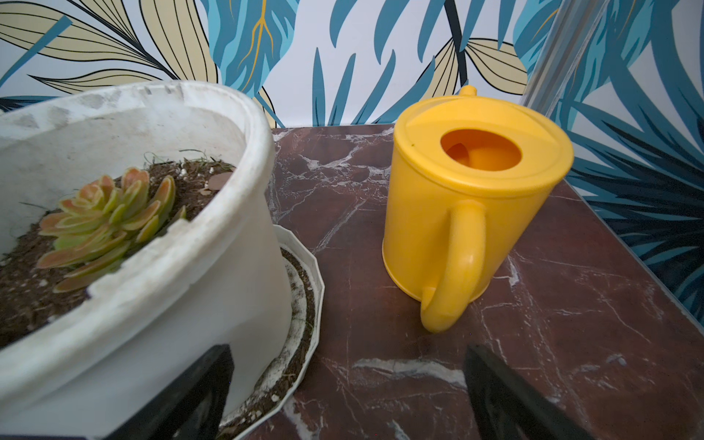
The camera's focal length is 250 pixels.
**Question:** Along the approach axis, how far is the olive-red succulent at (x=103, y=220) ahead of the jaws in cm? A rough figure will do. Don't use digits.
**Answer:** Four centimetres.

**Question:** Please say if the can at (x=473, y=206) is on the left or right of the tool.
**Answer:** Right.

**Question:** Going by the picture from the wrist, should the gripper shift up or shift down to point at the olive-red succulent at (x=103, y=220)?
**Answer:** Up.

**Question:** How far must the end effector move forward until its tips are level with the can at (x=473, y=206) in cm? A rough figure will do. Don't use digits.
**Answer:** Five centimetres.

